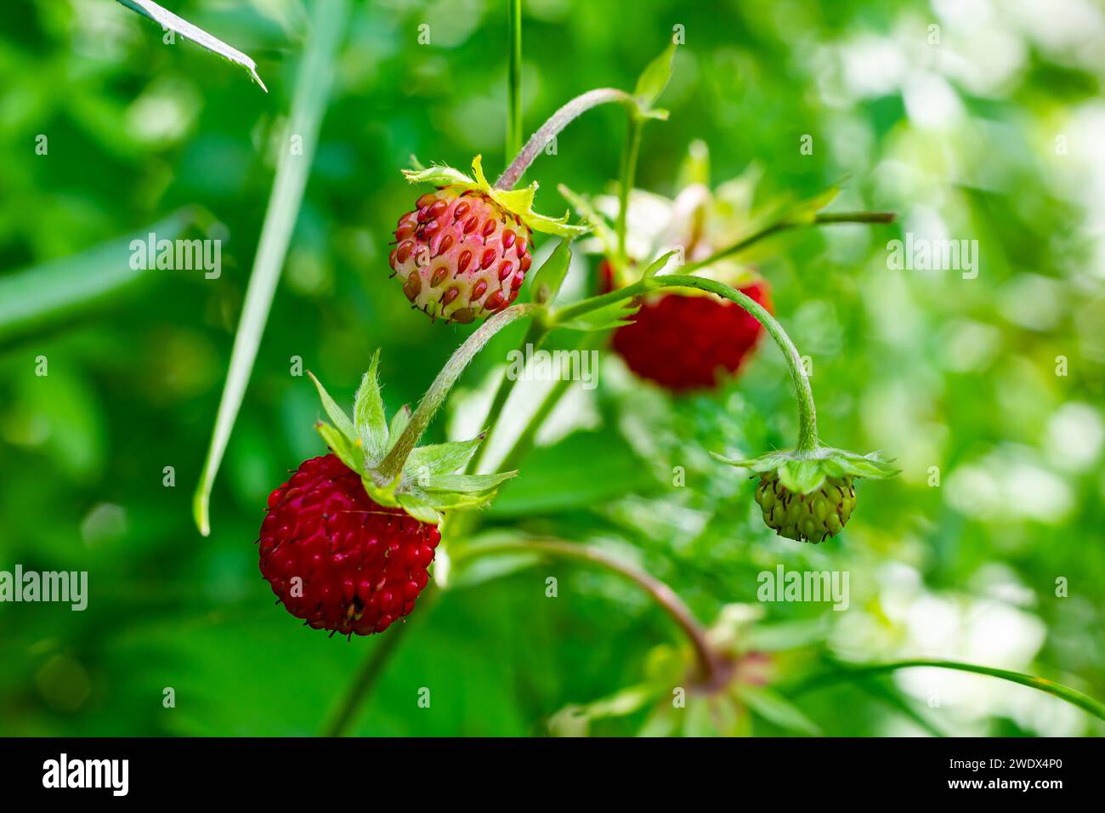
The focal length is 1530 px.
Question: What would you say the width of the pinkish unripe strawberry at (468, 243) is?
Answer: 0.011 m

Question: What would you say the width of the ripe red strawberry at (342, 550) is?
Answer: 0.012 m

Question: Estimate the distance from the camera to the pinkish unripe strawberry at (468, 243).
Answer: 0.099 m

